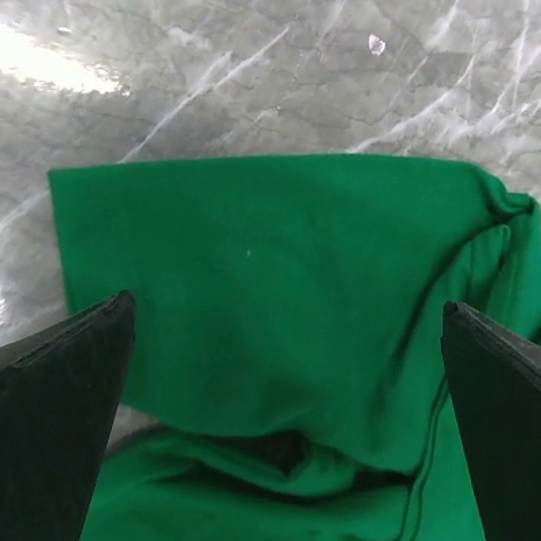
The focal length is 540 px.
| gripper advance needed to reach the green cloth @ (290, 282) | 2.7 cm |
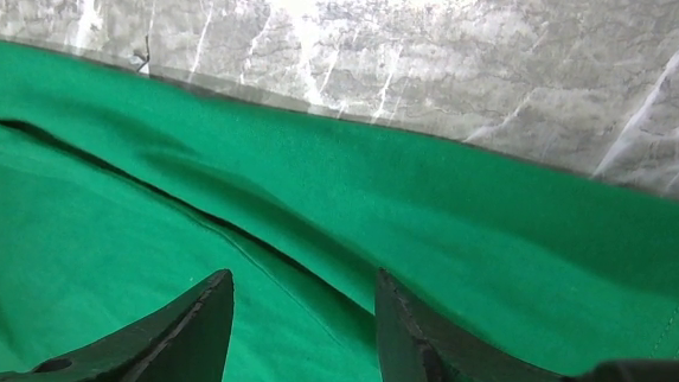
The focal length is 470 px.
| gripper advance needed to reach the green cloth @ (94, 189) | 10.1 cm |
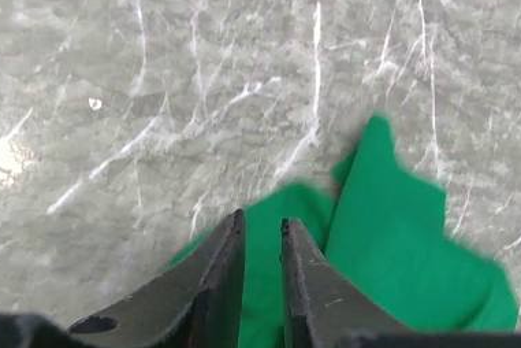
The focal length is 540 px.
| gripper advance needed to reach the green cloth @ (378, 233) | 12.6 cm |
